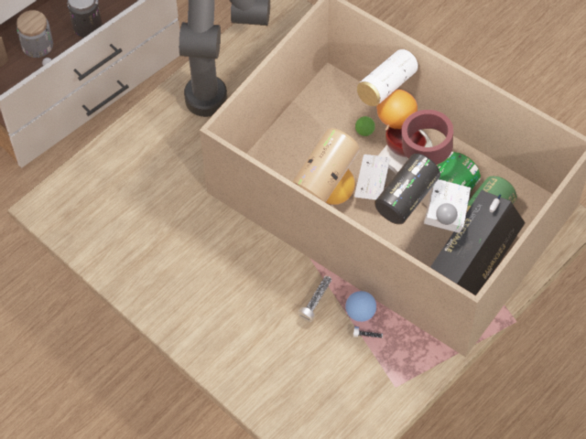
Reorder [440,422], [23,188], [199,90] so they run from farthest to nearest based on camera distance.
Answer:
1. [23,188]
2. [440,422]
3. [199,90]

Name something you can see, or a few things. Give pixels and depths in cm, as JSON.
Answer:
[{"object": "jar", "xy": [327, 164], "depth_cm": 270.7}, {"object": "box", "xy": [479, 242], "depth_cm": 264.7}]

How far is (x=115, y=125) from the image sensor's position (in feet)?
9.663

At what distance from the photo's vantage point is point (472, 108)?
110.47 inches

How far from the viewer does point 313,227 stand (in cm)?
267.7

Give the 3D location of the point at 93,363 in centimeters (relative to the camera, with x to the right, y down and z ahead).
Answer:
(-47.9, 34.7, 353.0)

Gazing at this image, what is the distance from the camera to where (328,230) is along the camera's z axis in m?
2.647

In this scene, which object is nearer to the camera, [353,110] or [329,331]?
[329,331]

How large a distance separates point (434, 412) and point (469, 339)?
2.867ft

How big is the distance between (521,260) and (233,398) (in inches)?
22.64

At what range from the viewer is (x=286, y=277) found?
9.082 ft

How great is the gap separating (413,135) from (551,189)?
0.950 feet

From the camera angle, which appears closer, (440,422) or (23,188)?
(440,422)

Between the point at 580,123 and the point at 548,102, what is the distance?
102 mm

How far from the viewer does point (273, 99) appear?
2.872 m

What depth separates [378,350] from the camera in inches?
105.89

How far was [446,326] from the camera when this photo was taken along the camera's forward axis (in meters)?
2.637

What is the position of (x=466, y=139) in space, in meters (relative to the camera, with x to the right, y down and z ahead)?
(0.343, -0.158, 2.900)
